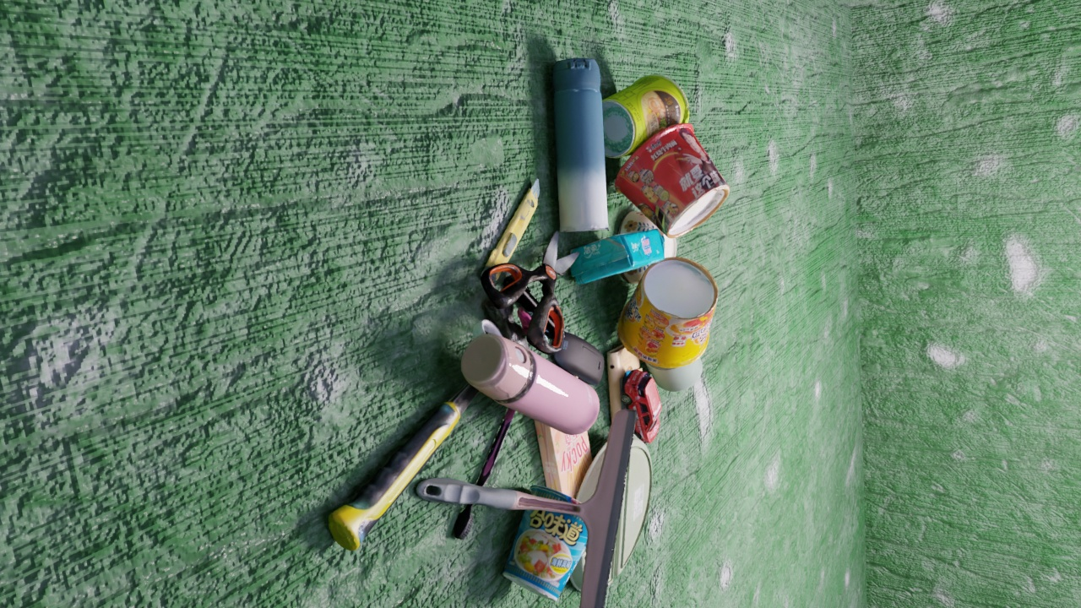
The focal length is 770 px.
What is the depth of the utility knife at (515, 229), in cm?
91.5
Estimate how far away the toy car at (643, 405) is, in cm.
114.0
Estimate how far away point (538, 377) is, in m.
0.82
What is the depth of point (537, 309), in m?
0.94
